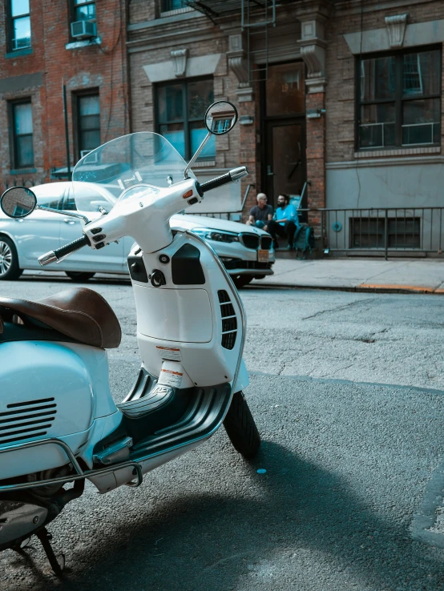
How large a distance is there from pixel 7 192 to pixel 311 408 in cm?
245

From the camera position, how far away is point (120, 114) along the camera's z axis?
1934 centimetres

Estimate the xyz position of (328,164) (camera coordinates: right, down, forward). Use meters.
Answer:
(2.59, -3.17, 16.53)

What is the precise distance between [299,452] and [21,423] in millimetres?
1967

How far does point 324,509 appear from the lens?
3.19 meters

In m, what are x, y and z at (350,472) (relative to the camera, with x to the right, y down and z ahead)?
(0.68, 0.93, 3.59)

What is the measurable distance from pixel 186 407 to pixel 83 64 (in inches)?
720

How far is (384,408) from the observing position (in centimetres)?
459

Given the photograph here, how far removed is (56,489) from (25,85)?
2066 centimetres

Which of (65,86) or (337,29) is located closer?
(337,29)

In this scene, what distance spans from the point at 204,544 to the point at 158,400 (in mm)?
744

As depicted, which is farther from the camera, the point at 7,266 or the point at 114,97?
the point at 114,97

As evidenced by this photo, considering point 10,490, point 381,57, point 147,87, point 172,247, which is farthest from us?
point 147,87

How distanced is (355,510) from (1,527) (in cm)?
164

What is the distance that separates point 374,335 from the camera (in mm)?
6895

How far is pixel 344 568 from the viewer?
8.79 ft

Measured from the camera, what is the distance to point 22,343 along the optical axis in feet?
8.02

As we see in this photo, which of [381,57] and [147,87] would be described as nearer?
[381,57]

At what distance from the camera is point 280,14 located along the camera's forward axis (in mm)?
16109

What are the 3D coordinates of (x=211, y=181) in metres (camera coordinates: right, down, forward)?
(-0.05, -0.55, 3.29)

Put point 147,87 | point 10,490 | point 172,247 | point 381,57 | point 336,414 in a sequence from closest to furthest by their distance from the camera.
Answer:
point 10,490 → point 172,247 → point 336,414 → point 381,57 → point 147,87

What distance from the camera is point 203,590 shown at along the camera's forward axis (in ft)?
8.33

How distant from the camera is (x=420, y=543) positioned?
2.86 m
